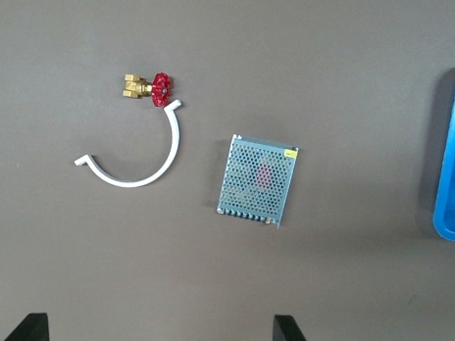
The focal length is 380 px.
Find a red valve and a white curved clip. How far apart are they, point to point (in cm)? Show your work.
Red valve: at (163, 84), depth ≈ 57.4 cm
White curved clip: at (84, 161), depth ≈ 62.2 cm
Gap in the image plane ≈ 17.2 cm
Depth gap = 62.2 - 57.4 = 4.8 cm
Straight-line distance = sqrt(gap in the image plane^2 + depth gap^2) = sqrt(17.2^2 + 4.8^2) = 17.9 cm
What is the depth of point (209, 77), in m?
0.601
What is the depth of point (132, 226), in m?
0.655
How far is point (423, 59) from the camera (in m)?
0.566
